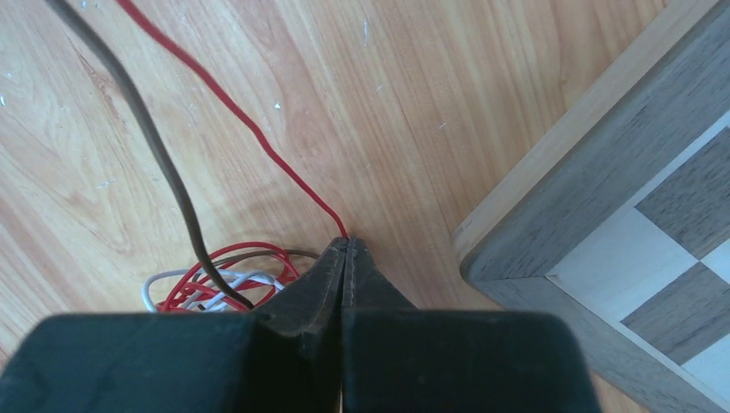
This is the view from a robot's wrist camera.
How far is pixel (149, 24) to pixel (342, 255), in centimetres?
The vector from pixel (149, 24) to pixel (342, 255) has a length of 10.1 cm.
Give the 3D distance separating pixel (77, 226) and pixel (650, 376). Answer in centimetres.
The Euclidean distance from pixel (77, 226) to pixel (650, 376) measures 22.9 cm.
camera to pixel (224, 262) longer than camera to pixel (342, 255)?
Yes
Is pixel (34, 101) more distant from the camera than 24 cm?
No
